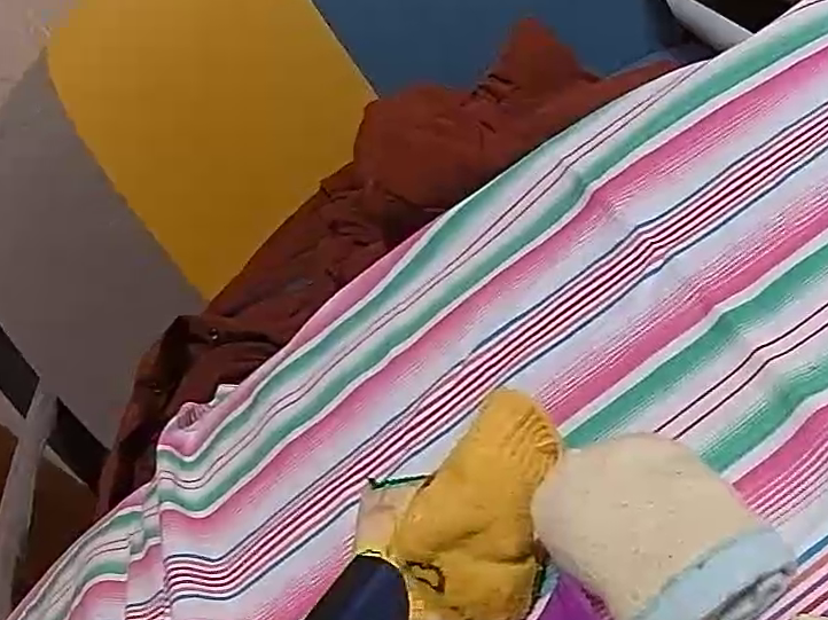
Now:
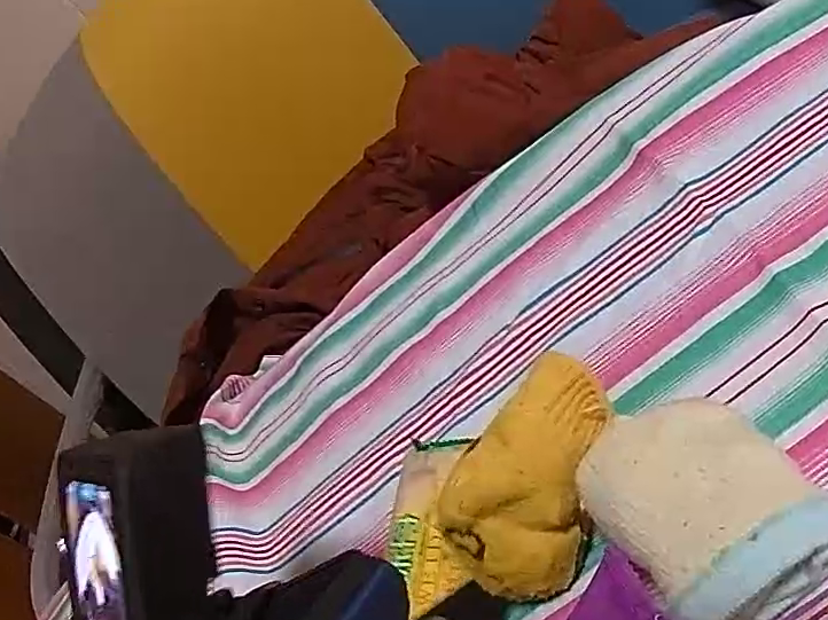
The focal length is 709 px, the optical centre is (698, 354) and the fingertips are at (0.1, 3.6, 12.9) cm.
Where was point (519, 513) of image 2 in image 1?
[476, 546]
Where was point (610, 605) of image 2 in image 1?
out of view
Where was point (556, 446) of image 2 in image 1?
[511, 480]
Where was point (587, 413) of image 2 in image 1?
[540, 447]
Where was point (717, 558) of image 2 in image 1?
[665, 586]
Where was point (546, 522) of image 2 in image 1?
[503, 553]
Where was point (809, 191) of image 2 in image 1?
[756, 234]
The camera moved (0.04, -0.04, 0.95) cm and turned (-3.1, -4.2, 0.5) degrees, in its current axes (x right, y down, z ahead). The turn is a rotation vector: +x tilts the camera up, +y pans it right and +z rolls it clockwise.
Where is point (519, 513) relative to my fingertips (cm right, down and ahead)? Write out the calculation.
In image 1: (476, 546)
Lens distortion: too large to triangulate
Estimated depth ~ 20.9 cm
Right of the camera ~ -5.5 cm
Down from the camera ~ 4.9 cm
Offset = (right, down, depth) - fingertips = (-5.5, 4.9, 20.9) - (0.1, 3.6, 12.9) = (-5.6, 1.3, 8.0) cm
Would closing now pinch that exact spot? no
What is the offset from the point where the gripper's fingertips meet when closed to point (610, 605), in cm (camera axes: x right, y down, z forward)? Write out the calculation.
In image 1: out of view, so can't triangulate
Estimated depth ~ 19.0 cm
Right of the camera ~ -2.5 cm
Down from the camera ~ 7.1 cm
Offset = (right, down, depth) - fingertips = (-2.5, 7.1, 19.0) - (0.1, 3.6, 12.9) = (-2.6, 3.5, 6.1) cm
Would closing now pinch that exact spot? no
